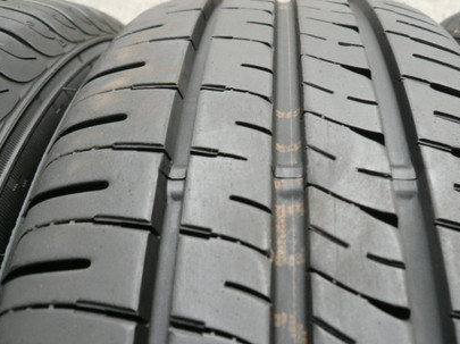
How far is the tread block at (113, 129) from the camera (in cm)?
13.7
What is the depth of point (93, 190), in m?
0.117
